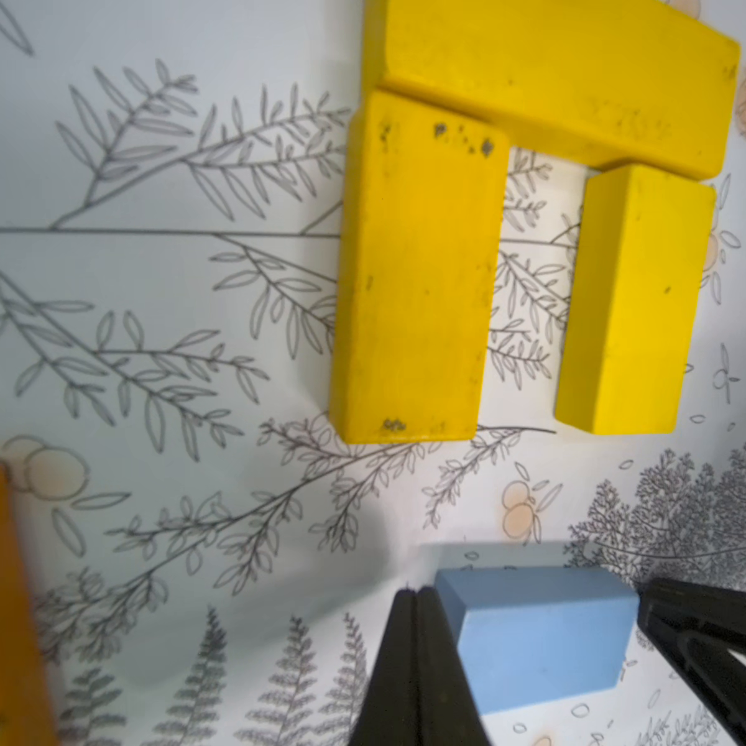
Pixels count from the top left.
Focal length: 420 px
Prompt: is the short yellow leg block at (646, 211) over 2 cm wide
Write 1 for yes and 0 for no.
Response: 1

